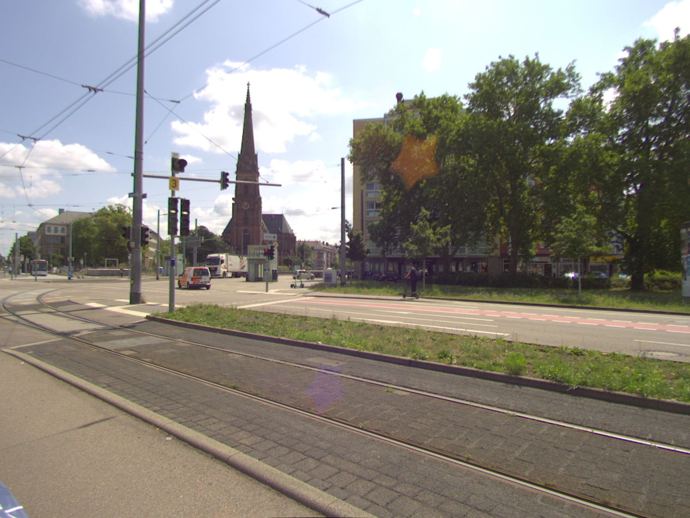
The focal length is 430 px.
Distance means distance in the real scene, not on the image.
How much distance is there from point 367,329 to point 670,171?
27592mm

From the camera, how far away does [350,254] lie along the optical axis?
1551 inches

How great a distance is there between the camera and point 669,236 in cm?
3158

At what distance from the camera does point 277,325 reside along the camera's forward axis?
10669 mm

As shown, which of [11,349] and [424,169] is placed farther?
[424,169]

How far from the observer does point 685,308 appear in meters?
19.9

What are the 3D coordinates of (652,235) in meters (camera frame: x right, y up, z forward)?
(22.61, 1.68, 33.10)

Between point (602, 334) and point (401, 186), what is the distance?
32215 mm

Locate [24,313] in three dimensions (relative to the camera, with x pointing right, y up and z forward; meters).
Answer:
(-12.07, -1.99, 15.55)

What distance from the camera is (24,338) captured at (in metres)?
9.28

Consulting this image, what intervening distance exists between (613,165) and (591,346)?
2783 cm

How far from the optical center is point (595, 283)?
1495 inches

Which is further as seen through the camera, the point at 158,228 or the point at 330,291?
the point at 158,228

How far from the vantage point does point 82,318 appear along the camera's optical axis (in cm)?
1373

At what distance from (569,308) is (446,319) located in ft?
28.9

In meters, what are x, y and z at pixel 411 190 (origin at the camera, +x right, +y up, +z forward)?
(6.68, 6.76, 44.30)

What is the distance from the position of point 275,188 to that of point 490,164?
18.8m

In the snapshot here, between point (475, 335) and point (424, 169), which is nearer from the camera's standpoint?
point (475, 335)

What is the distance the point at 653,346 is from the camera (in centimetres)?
900

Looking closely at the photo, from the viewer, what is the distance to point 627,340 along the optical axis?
9665 millimetres

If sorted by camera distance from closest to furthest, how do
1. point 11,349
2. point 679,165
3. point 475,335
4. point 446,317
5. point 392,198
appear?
1. point 11,349
2. point 475,335
3. point 446,317
4. point 679,165
5. point 392,198

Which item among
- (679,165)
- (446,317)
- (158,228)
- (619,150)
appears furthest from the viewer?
(158,228)

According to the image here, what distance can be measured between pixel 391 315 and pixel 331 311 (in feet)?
8.95
